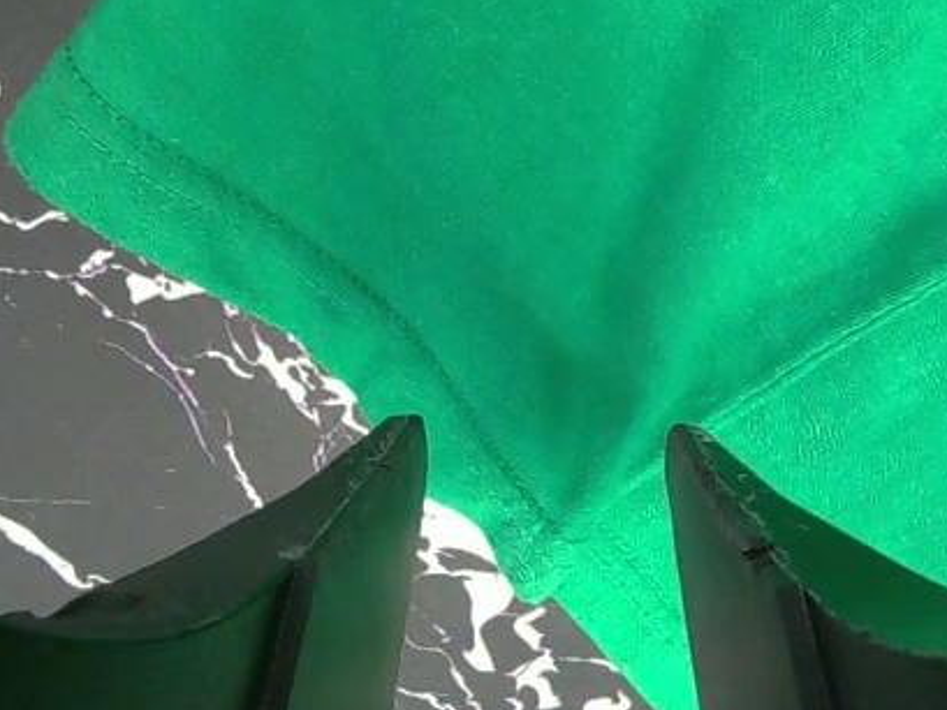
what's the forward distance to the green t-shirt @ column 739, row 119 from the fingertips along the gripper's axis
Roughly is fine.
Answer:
Roughly 4 centimetres.
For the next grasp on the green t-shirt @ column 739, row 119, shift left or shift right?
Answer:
Right, I think.
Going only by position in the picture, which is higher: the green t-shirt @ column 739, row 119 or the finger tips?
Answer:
The green t-shirt @ column 739, row 119 is higher in the picture.
